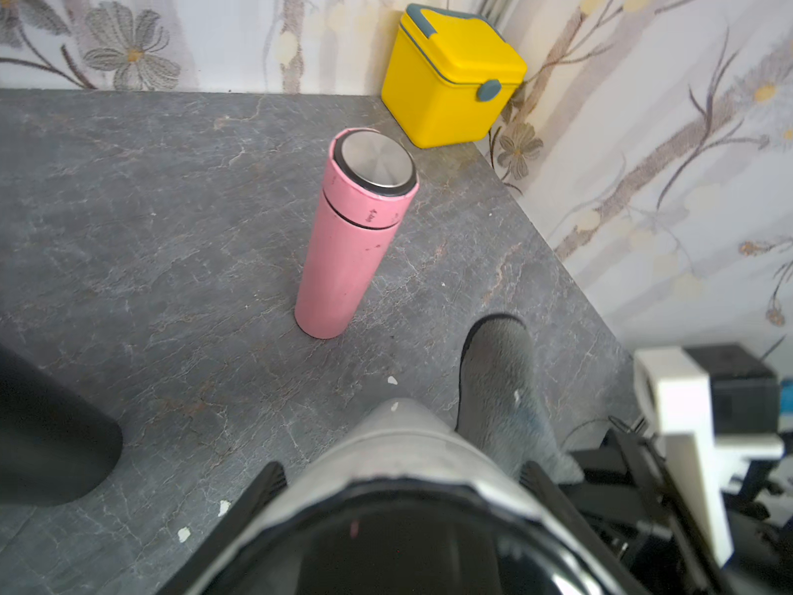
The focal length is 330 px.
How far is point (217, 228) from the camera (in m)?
0.392
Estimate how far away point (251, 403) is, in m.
0.321
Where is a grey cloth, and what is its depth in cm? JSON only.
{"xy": [502, 412], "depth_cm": 18.8}
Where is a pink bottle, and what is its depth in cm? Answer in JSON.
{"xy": [370, 180], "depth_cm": 21.1}
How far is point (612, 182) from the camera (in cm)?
60.1
